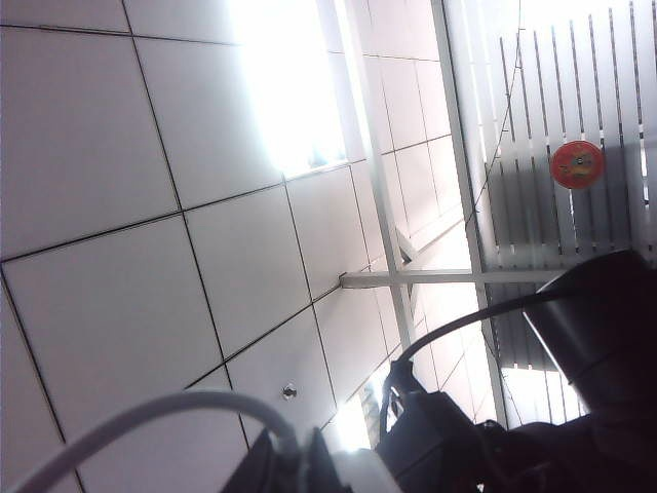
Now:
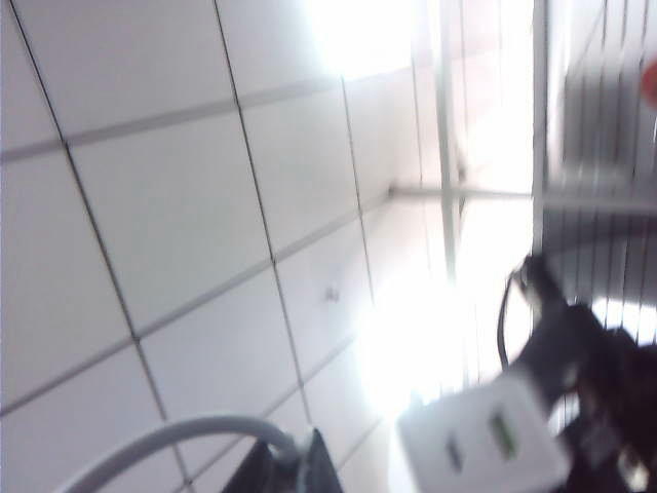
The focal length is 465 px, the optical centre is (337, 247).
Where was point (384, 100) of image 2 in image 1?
[326, 195]
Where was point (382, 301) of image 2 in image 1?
[342, 393]
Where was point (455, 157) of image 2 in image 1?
[397, 244]
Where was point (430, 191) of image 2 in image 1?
[379, 276]
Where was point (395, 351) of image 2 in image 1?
[361, 446]
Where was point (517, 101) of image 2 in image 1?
[450, 187]
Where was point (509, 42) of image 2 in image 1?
[436, 137]
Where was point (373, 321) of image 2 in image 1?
[334, 416]
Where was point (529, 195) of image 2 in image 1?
[470, 275]
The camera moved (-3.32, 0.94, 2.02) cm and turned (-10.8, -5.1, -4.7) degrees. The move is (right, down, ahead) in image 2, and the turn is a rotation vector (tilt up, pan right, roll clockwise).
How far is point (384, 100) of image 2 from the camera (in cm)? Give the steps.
Match in image 1: (326, 195)
Lens distortion: small
Without the rotation = (326, 195) rotated by (10.8, 5.1, 4.7) degrees = (376, 104)
Parallax in x = 376 − 384 = -8 px, too small to triangulate
Depth by eye ≈ 209.4 cm
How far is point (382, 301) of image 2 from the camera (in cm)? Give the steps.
Match in image 1: (342, 393)
Lens distortion: small
Without the rotation = (342, 393) rotated by (10.8, 5.1, 4.7) degrees = (375, 303)
Parallax in x = 375 − 382 = -7 px, too small to triangulate
Depth by eye ≈ 227.7 cm
